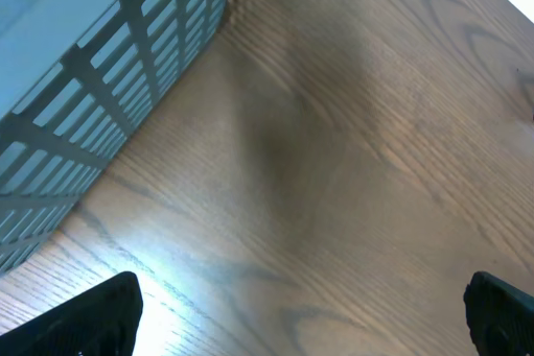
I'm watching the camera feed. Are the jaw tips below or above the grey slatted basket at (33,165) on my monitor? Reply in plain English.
The jaw tips appear below the grey slatted basket at (33,165) in the 2D image.
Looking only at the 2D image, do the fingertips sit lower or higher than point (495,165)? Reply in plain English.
The fingertips are lower in the 2D image.
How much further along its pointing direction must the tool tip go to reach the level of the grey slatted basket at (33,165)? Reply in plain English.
The approach-axis offset between the TCP and the grey slatted basket at (33,165) is 96 mm.
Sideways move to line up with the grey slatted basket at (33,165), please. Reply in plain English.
Measured sideways from the fingers, the position of the grey slatted basket at (33,165) is 146 mm left.
